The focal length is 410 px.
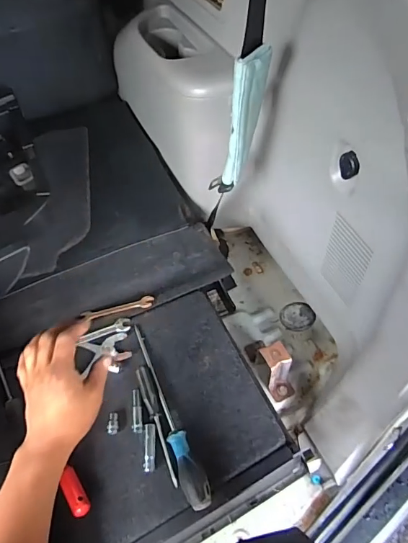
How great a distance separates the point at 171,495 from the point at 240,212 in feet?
1.89

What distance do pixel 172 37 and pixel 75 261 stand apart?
50.5 cm

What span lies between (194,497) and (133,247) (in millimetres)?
457

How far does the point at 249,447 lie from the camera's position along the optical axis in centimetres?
60.8

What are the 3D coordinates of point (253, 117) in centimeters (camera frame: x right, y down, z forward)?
(7.1, -22.2, 58.7)

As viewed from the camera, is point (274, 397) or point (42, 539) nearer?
point (42, 539)

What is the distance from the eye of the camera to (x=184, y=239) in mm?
814

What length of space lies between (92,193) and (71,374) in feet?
1.67

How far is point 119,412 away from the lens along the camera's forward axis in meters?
0.64

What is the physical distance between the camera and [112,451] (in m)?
0.61

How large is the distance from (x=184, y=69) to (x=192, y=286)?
39.2 centimetres

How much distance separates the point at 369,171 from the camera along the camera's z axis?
0.51 m

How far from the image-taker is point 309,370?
786 millimetres

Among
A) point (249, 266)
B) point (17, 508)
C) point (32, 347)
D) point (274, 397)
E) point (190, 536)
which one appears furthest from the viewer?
point (249, 266)

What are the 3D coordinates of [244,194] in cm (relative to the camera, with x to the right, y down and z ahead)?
(8.8, -16.7, 88.1)

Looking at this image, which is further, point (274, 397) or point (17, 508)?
point (274, 397)

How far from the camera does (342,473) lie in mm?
648

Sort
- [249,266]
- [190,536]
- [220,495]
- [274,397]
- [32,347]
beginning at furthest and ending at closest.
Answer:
1. [249,266]
2. [274,397]
3. [190,536]
4. [220,495]
5. [32,347]

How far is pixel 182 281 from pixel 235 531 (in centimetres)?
42.9

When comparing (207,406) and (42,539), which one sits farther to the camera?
(207,406)

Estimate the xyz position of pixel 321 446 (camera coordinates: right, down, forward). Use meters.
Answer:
(0.194, 0.288, 0.671)

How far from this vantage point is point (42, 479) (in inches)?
16.32

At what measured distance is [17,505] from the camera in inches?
15.42
